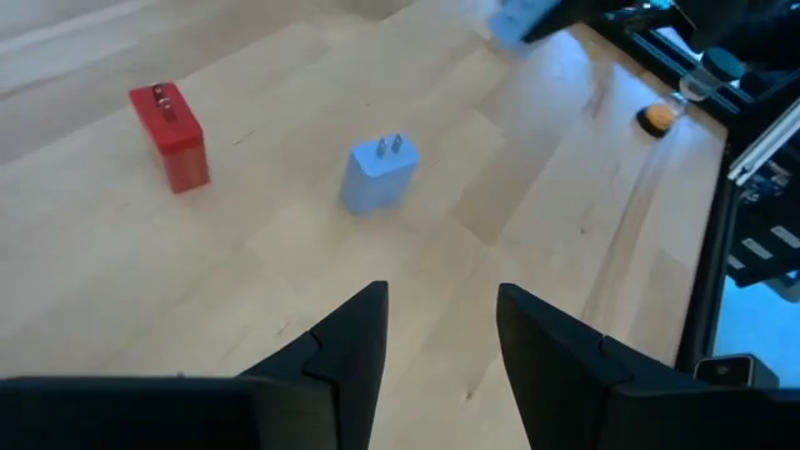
In image pixel coordinates, with x growing rightward, does the red plug block located at (170, 124) have a smaller x value than the light-blue plug block located at (384, 160)?
yes
From the camera's view, is it untrue that the light-blue plug block located at (384, 160) is not to the left of the red plug block located at (170, 124)?
no
